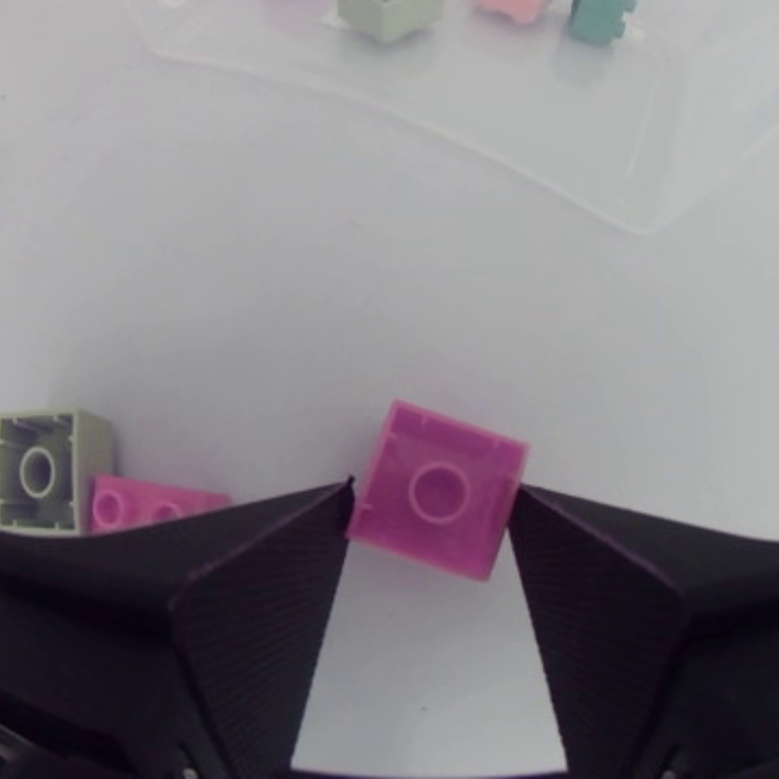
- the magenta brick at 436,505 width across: 3.7 cm
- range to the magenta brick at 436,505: 11.7 cm
